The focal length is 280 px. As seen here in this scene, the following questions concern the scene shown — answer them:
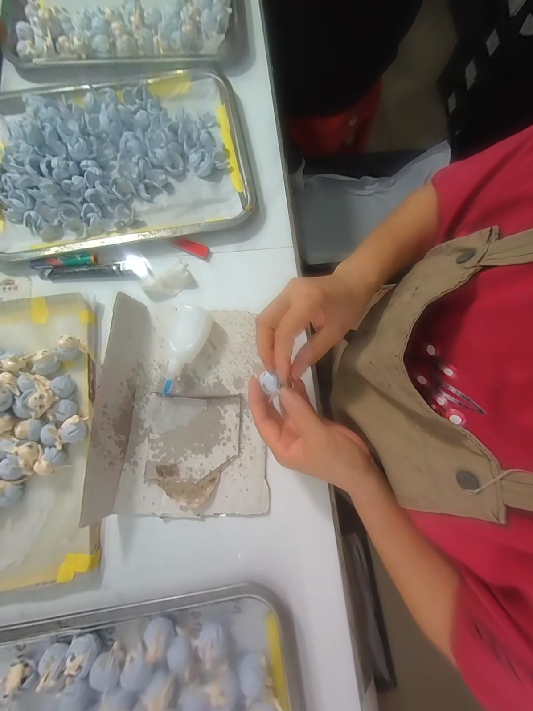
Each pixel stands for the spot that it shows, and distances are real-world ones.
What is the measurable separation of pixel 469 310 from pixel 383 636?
121.8cm

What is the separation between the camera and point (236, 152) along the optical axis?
0.39 meters

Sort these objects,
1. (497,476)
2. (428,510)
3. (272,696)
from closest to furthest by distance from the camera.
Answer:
(497,476)
(428,510)
(272,696)

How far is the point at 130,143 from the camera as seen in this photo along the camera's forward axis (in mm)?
366

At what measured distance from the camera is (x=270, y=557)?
0.29 meters

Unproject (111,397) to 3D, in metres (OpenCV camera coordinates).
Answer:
(-0.161, 0.043, 0.290)

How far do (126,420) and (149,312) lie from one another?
130 millimetres

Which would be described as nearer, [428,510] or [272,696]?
[428,510]

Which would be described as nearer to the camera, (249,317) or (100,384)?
(100,384)

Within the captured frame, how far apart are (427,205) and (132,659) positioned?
55.2 cm

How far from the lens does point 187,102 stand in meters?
0.41

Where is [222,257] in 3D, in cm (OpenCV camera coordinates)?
(-5.9, -13.1, 37.1)

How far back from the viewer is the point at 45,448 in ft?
0.97

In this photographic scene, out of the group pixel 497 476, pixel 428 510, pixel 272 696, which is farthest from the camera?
pixel 272 696

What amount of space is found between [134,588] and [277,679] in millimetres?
162

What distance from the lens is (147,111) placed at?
39.5 cm

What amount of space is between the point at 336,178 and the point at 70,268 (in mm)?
706

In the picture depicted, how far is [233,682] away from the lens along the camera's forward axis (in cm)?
25.7

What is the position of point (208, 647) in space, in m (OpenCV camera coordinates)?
(-0.053, 0.269, 0.256)

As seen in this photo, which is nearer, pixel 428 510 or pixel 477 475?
pixel 477 475

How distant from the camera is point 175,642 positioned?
26.5 centimetres

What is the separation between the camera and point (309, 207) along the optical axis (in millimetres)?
783

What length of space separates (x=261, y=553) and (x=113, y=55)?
71.4 centimetres
